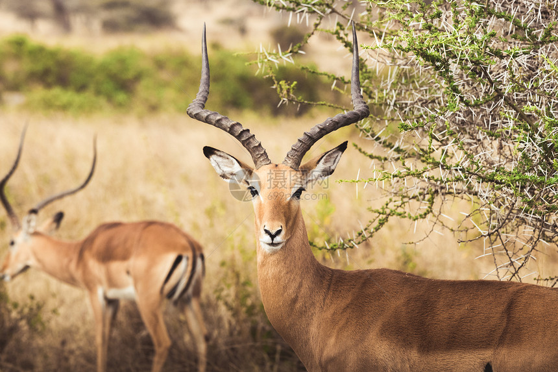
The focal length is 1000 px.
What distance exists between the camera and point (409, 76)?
8.60m

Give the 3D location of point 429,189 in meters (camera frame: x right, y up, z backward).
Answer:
(1.16, -0.03, -7.70)

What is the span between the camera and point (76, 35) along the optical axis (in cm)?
5253

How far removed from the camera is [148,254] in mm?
11312

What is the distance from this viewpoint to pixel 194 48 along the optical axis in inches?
1668

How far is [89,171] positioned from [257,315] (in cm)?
1138

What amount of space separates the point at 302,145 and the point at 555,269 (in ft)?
20.7

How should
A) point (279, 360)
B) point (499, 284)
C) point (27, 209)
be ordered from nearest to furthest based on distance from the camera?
point (499, 284) < point (279, 360) < point (27, 209)

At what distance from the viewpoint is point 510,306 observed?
5395mm

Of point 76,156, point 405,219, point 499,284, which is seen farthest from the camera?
point 76,156

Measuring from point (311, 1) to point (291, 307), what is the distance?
105 inches

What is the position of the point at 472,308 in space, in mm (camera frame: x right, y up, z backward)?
(1077, -682, -5559)

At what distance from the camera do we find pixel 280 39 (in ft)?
136

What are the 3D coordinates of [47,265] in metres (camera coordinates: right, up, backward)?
(-3.06, -1.04, -13.20)

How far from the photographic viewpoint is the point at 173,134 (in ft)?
89.7

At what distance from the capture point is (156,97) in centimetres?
3606

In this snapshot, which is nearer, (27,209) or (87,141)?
(27,209)

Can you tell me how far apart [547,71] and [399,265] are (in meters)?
6.32

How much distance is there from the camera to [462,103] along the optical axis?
281 inches

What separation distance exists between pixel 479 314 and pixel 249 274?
7.26m

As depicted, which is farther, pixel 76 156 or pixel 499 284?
pixel 76 156

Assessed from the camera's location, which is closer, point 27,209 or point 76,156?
point 27,209

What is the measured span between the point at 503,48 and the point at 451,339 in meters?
2.80
